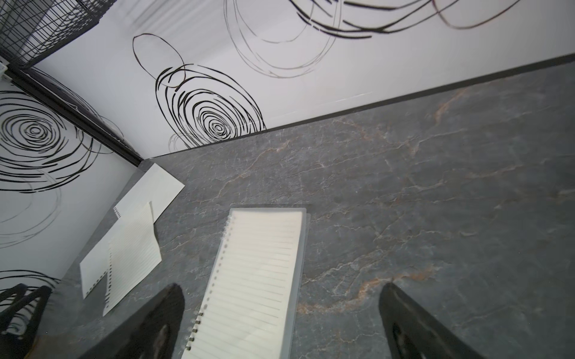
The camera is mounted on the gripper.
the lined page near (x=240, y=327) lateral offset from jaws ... left by 5.6 cm
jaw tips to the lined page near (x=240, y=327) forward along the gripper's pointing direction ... 9.4 cm
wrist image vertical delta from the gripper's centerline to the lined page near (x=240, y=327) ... down by 19.6 cm
